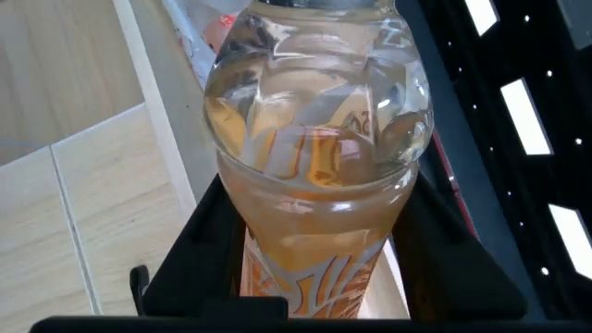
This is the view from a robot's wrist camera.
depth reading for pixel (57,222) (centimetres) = 32
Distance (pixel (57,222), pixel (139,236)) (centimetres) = 10
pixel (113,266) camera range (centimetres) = 30
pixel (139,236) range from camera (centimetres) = 29
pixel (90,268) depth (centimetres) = 30
